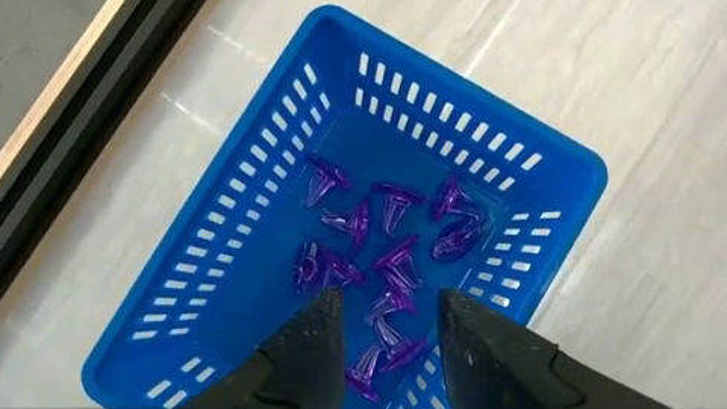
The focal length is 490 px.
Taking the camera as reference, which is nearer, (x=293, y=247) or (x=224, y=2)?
(x=293, y=247)

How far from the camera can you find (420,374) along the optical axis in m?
0.195

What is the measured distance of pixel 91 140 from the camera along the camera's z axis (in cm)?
21.9

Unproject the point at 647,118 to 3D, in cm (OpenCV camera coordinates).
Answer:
(12.5, -3.7, 22.0)

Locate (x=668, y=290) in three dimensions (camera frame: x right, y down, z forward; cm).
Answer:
(13.0, 3.7, 21.0)

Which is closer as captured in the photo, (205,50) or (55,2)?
(205,50)

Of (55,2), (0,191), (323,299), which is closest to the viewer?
(323,299)

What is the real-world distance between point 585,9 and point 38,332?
0.941 ft

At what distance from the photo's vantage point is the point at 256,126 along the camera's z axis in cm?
16.8

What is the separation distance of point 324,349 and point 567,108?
187 millimetres

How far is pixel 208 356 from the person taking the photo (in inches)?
7.96

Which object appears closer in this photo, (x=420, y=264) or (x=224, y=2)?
(x=420, y=264)

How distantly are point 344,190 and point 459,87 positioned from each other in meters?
0.071

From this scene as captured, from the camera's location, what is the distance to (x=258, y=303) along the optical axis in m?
0.207

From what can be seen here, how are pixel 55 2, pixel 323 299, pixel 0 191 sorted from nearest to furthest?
1. pixel 323 299
2. pixel 0 191
3. pixel 55 2

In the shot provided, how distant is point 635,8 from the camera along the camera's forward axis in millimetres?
226

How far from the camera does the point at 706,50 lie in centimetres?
22.3

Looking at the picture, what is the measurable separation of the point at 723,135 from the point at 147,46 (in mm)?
257

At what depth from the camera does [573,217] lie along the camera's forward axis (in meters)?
0.156

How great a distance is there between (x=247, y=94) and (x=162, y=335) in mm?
111

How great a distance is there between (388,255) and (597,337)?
0.095 metres

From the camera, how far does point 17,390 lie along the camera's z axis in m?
0.210

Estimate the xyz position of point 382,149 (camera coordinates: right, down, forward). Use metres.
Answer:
(0.008, -0.024, 0.213)
